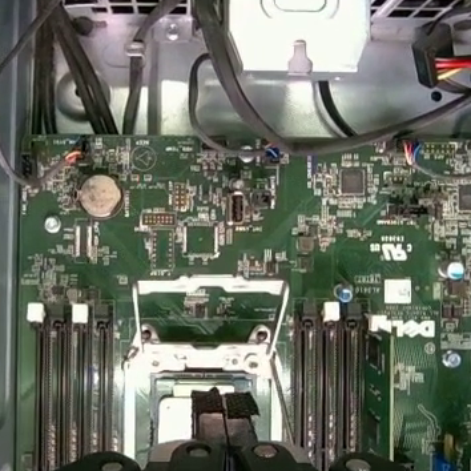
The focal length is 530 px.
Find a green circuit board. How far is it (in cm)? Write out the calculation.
Pixel: (155, 209)
Edge pixels: (307, 448), (321, 157)
Span in the image = sqrt((321 - 307)^2 + (448 - 157)^2) = 291 px
Actual span ≈ 14.0 cm
Depth = focal length * actual span / span in the image = 530 * 14.0 / 291 = 25.5 cm
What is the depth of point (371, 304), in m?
0.26
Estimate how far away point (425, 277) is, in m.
0.26
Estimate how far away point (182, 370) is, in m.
0.25
